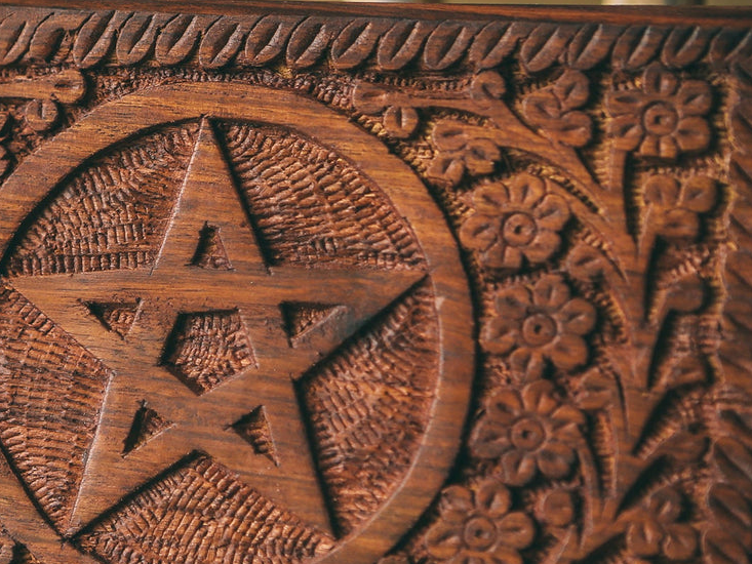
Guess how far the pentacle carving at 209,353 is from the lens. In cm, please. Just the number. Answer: 22.5
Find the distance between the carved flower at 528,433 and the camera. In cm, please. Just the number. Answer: 21.4
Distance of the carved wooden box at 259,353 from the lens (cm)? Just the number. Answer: 22.1
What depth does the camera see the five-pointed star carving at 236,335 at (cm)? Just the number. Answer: 22.4
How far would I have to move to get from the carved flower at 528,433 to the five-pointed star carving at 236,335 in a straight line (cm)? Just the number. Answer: 5.5
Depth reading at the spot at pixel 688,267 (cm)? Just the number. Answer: 21.1
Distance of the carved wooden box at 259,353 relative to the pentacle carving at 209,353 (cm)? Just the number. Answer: 1.0
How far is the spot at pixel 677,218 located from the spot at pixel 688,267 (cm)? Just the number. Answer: 0.9
